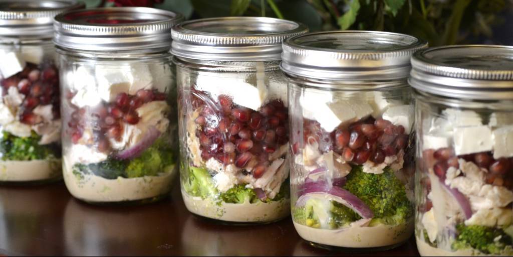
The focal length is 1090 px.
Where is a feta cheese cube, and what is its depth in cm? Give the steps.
Pixel: (472, 140)
Edge pixels: (454, 142), (491, 137)
Size in the image = sqrt((491 - 454)^2 + (142 - 137)^2) = 37 px
True size: about 2.2 cm
Depth = focal length * true size / size in the image = 1090 * 2.2 / 37 = 64.8 cm
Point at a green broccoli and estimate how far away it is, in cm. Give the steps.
Pixel: (380, 195)
Edge pixels: (350, 170), (409, 217)
Size in the image = sqrt((409 - 350)^2 + (217 - 170)^2) = 75 px
True size: about 4.6 cm
Depth = focal length * true size / size in the image = 1090 * 4.6 / 75 = 66.9 cm
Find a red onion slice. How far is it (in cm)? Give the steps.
Pixel: (335, 197)
Edge pixels: (303, 189), (373, 214)
Size in the image = sqrt((373 - 303)^2 + (214 - 189)^2) = 74 px
True size: about 4.6 cm
Depth = focal length * true size / size in the image = 1090 * 4.6 / 74 = 67.8 cm
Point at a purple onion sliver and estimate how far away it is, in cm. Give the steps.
Pixel: (140, 145)
Edge pixels: (121, 158), (159, 131)
Size in the image = sqrt((159 - 121)^2 + (158 - 131)^2) = 47 px
True size: about 3.3 cm
Depth = focal length * true size / size in the image = 1090 * 3.3 / 47 = 76.5 cm
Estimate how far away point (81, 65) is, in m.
0.769
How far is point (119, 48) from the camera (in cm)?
75.6
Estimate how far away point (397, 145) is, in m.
0.677
